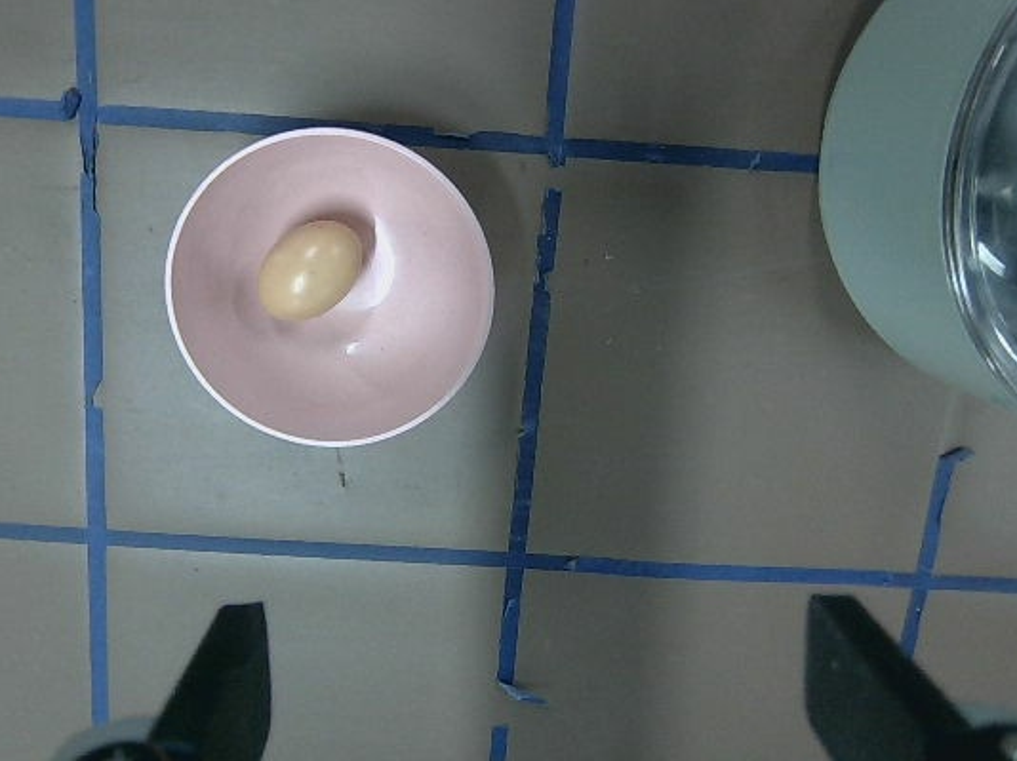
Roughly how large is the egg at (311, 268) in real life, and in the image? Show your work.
Physical span ≈ 5.9 cm
Opposite edges: (268, 312), (352, 228)
Span in pixels = √((352 − 268)² + (312 − 228)²) = 119 px
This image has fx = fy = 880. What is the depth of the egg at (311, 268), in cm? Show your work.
Distance from the camera = focal length × physical span / span in pixels = 880 × 5.9 / 119 = 43.6 cm
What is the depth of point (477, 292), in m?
0.418
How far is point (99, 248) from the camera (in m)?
0.467
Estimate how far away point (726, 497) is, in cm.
50.5
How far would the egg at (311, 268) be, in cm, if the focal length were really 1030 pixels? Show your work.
Distance from the camera = focal length × physical span / span in pixels = 1030 × 5.9 / 119 = 51.1 cm
